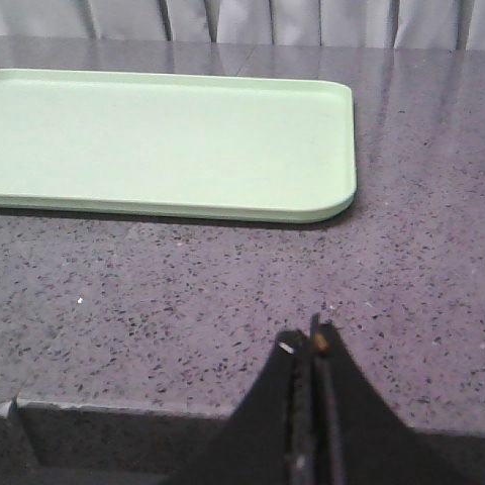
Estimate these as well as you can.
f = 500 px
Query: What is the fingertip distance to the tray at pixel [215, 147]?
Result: 0.283m
